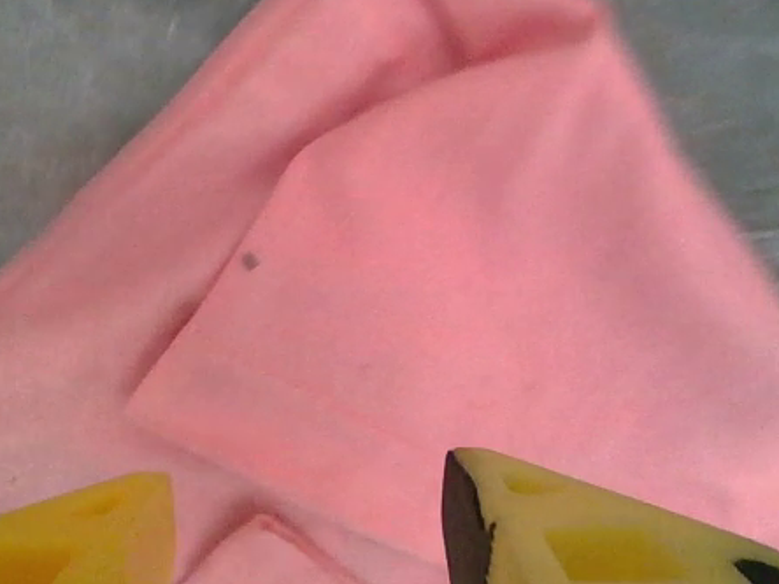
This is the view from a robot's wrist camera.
**Question:** What's the offset between my fingertips and the pink cloth at (409, 230), per axis of my own frame? Reply in plain English.
**Answer:** Your fingertips get to the pink cloth at (409, 230) if you move the hand 2.3 cm right, 0.4 cm up and 7.3 cm forward.

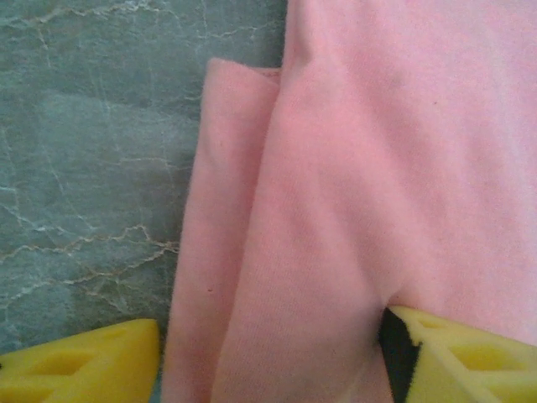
**Question:** What's the offset between my fingertips and the pink t-shirt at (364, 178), per axis of my own frame? Reply in plain English.
**Answer:** Your fingertips get to the pink t-shirt if you move the hand 2.7 cm right, 3.8 cm up and 1.8 cm forward.

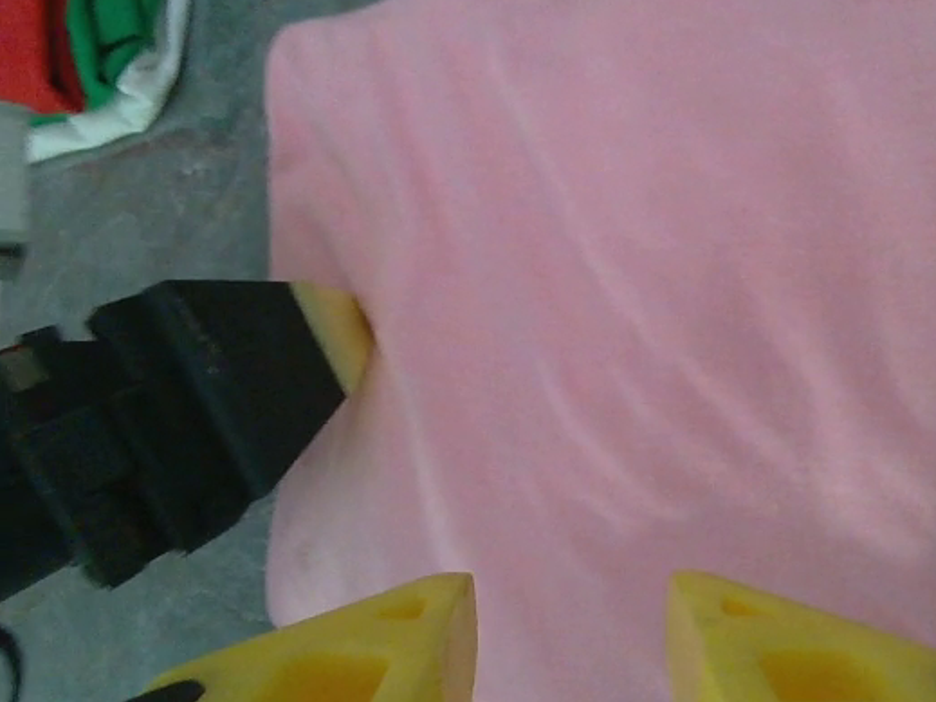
**Question:** What's the offset between my fingertips and the pink cloth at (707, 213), per axis of my own frame? Reply in plain English.
**Answer:** Your fingertips get to the pink cloth if you move the hand 3.4 cm right, 2.4 cm up and 10.3 cm forward.

